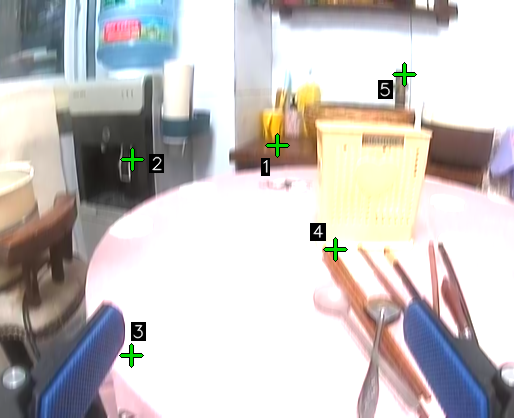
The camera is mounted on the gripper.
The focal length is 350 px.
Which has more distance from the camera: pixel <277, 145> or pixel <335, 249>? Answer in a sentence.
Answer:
Pixel <277, 145> is the farther one.
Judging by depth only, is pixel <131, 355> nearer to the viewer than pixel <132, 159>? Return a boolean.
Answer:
true
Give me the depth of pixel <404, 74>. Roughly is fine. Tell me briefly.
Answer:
About 46 inches.
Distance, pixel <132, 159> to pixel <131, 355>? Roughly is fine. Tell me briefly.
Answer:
Around 33 inches.
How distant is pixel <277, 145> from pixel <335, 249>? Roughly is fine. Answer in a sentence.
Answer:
I get 31 inches.
